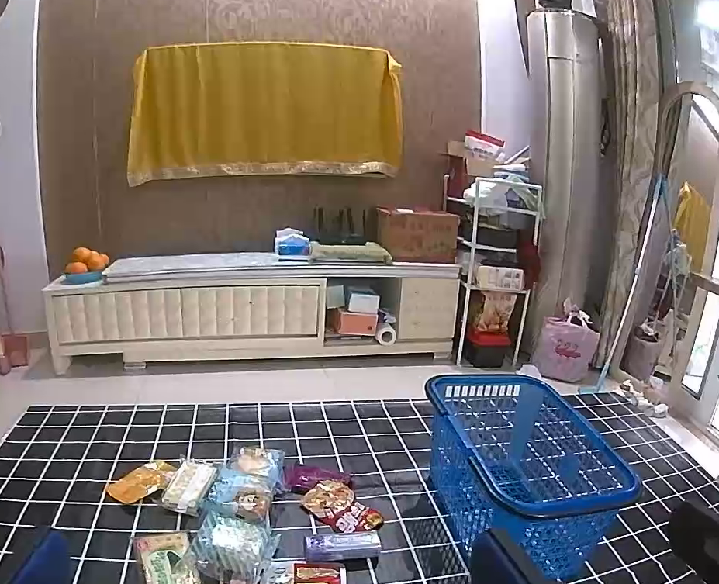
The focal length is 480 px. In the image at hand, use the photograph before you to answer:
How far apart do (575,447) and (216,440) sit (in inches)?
18.89

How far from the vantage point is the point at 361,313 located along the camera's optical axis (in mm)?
1951

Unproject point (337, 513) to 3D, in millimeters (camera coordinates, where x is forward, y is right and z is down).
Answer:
(486, -19, 242)

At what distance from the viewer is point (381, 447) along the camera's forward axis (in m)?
0.642

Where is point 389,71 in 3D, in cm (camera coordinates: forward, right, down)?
(195.6, 17.0, -98.0)

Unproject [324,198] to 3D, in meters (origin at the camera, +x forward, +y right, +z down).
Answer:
(2.107, -0.145, -0.422)

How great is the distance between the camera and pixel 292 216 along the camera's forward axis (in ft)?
6.869

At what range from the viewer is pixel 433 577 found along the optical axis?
41.3cm

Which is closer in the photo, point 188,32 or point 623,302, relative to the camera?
point 188,32

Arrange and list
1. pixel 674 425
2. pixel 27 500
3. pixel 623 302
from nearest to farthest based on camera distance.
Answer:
pixel 27 500
pixel 674 425
pixel 623 302

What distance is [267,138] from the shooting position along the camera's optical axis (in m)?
1.933

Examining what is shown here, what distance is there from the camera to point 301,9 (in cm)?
186.9

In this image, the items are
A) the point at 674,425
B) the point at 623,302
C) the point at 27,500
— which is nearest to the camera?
the point at 27,500

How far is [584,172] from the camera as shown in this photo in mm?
1949

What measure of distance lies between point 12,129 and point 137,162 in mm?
662

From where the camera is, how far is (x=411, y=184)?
2.185 metres

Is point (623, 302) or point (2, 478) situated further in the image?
point (623, 302)

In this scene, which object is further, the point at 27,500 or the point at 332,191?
the point at 332,191

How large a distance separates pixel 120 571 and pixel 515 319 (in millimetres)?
1954

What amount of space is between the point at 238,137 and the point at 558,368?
5.514 ft

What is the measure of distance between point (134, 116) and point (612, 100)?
2.128m

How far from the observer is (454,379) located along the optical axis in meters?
0.581

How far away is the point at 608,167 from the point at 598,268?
1.584 feet
